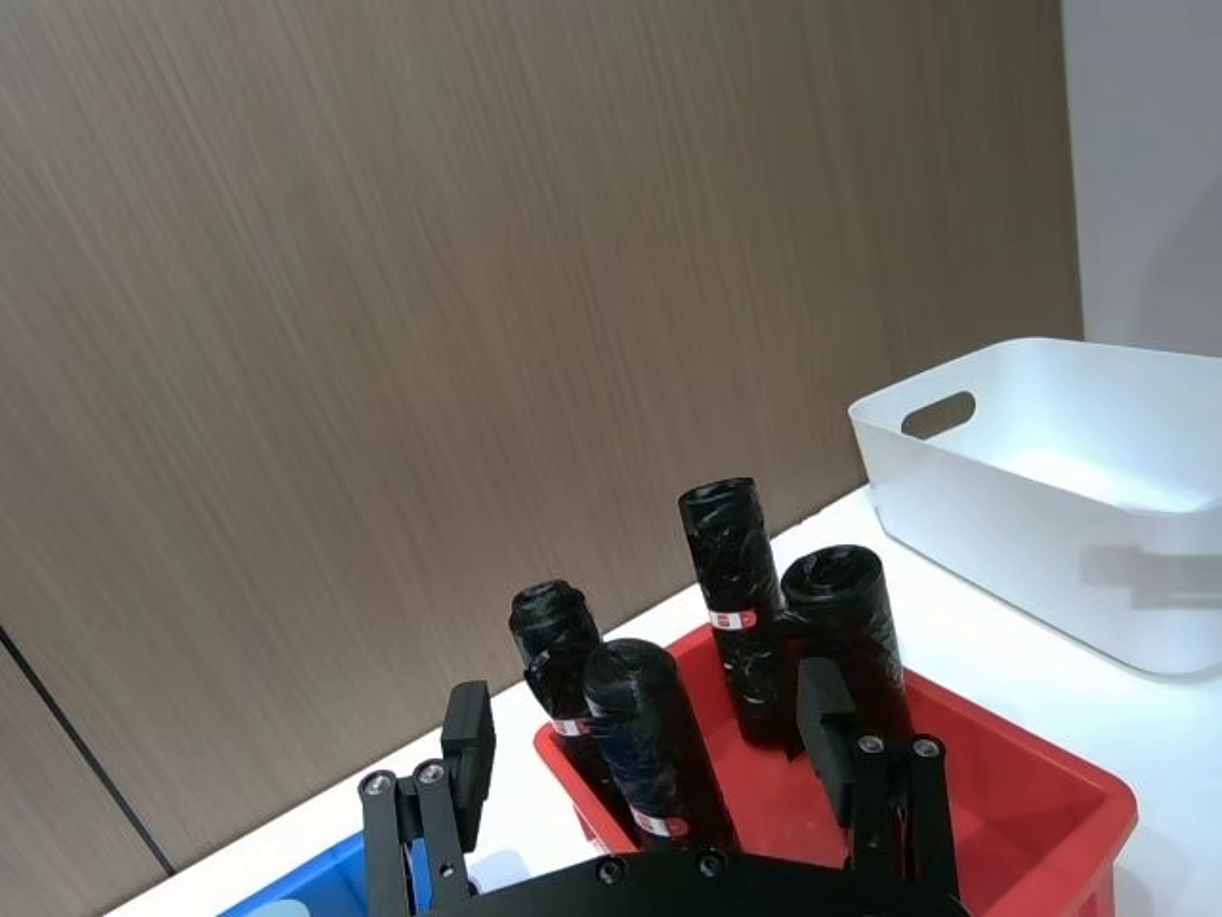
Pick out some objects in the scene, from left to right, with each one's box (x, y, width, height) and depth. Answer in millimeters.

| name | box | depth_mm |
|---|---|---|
| black cylindrical roll | [510, 581, 118, 240] | 379 |
| red plastic bin | [535, 627, 601, 290] | 333 |
| black cylindrical roll | [584, 640, 153, 208] | 297 |
| black cylindrical roll | [678, 478, 116, 265] | 420 |
| black cylindrical roll | [779, 546, 134, 193] | 312 |
| white plastic bin | [850, 338, 372, 336] | 615 |

